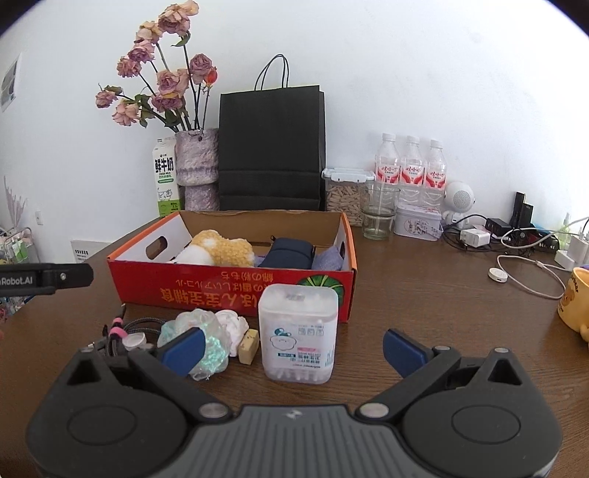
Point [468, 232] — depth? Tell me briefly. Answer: Depth: 539 mm.
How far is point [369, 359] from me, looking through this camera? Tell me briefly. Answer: Depth: 265 mm.
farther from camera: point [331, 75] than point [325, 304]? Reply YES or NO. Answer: YES
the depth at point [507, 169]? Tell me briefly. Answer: 555 mm or so.
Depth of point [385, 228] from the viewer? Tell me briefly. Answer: Roughly 552 mm.
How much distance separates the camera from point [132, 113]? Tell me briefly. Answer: Roughly 507 mm from the viewpoint.
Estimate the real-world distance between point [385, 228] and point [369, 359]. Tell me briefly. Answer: I'd say 355 mm.
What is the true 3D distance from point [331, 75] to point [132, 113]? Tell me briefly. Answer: I'd say 508 mm.
